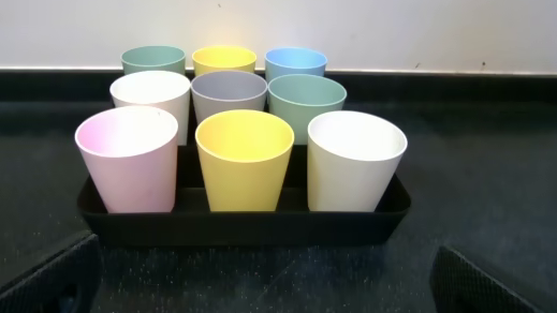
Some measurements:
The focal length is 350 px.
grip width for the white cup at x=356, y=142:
2.8 inches
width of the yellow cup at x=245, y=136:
2.7 inches
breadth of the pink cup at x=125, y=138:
2.7 inches
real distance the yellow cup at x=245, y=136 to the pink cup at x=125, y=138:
4.1 inches
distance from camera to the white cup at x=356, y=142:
12.2 inches
